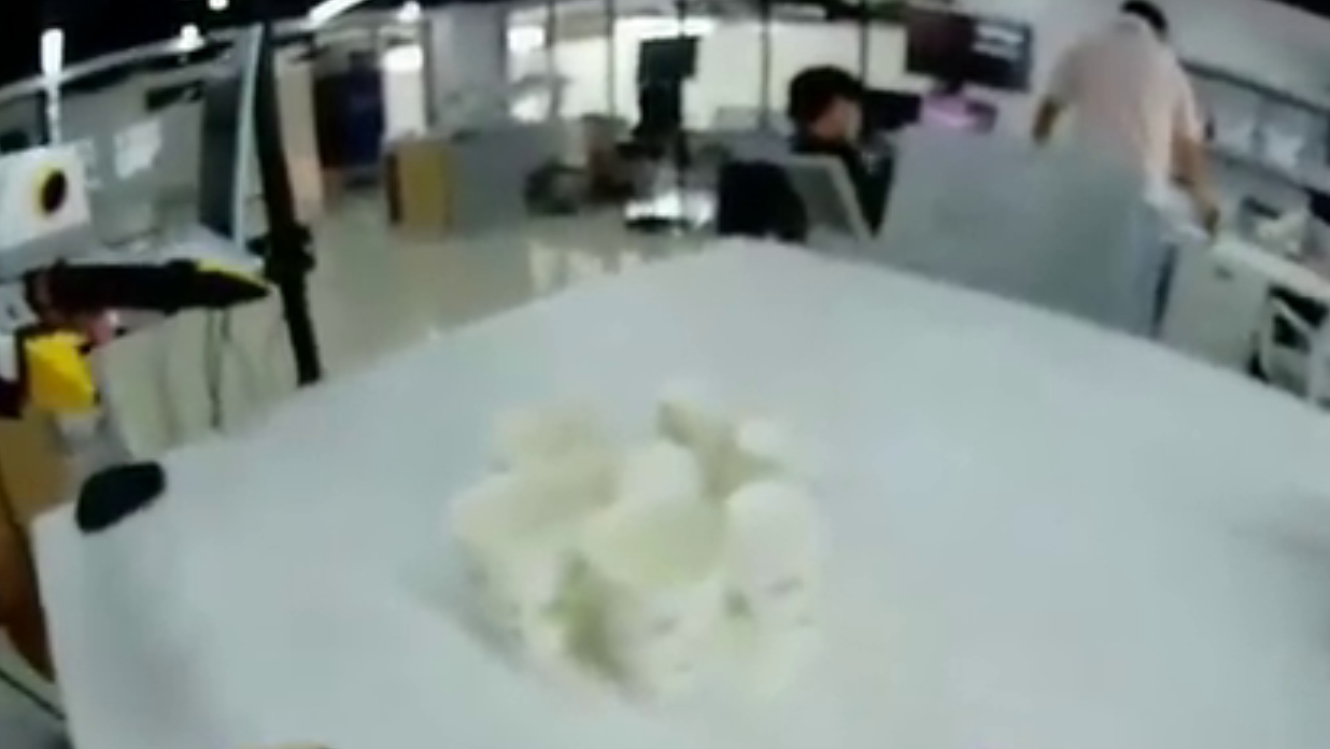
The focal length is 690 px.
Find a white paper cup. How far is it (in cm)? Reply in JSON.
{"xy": [653, 556], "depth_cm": 31.3}
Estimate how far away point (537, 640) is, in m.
0.356
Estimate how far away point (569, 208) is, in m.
5.218
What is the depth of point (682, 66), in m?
4.173
